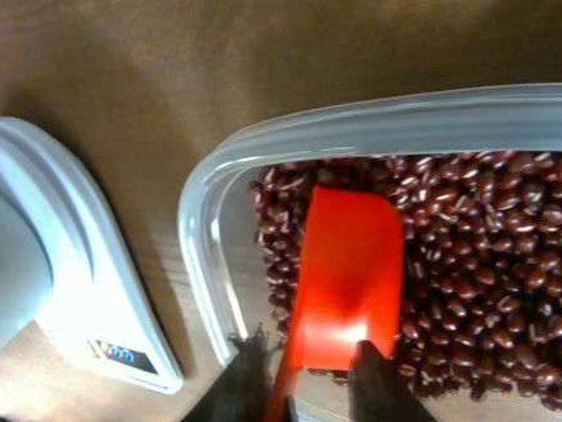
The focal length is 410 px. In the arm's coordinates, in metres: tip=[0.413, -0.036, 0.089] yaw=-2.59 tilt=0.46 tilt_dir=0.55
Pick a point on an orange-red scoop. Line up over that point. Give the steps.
Orange-red scoop: pixel (349, 284)
Where the gripper would land: (343, 315)
Gap right in the picture ≈ -0.001 m
Gap up in the picture ≈ 0.006 m
Picture right, in the arm's axes = (cos(yaw), sin(yaw)) = (cos(-2.59), sin(-2.59)) = (-0.852, -0.524)
Picture up, in the arm's axes = (-sin(yaw), cos(yaw)) = (0.524, -0.852)
Move = gap right * picture right + gap up * picture up = -0.001 * (-0.852, -0.524) + 0.006 * (0.524, -0.852) = (0.004, -0.005) m
New position = tip + move = (0.413, -0.036) + (0.004, -0.005) = (0.417, -0.041) m
Length of the move = sqrt(0.004^2 + (-0.005)^2) = 0.006 m
Lined up already (within 0.02 m)? 0.006 < 0.02, so yes
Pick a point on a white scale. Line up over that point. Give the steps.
White scale: pixel (4, 156)
Where the gripper would land: (343, 315)
Gap right in the picture ≈ -0.241 m
Gap up in the picture ≈ -0.003 m
Picture right, in the arm's axes = (cos(yaw), sin(yaw)) = (cos(-2.59), sin(-2.59)) = (-0.852, -0.524)
Picture up, in the arm's axes = (-sin(yaw), cos(yaw)) = (0.524, -0.852)
Move = gap right * picture right + gap up * picture up = -0.241 * (-0.852, -0.524) + (-0.003) * (0.524, -0.852) = (0.204, 0.129) m
New position = tip + move = (0.413, -0.036) + (0.204, 0.129) = (0.617, 0.093) m
Length of the move = sqrt(0.204^2 + 0.129^2) = 0.241 m
Lined up already (within 0.02 m)? 0.241 >= 0.02, so no
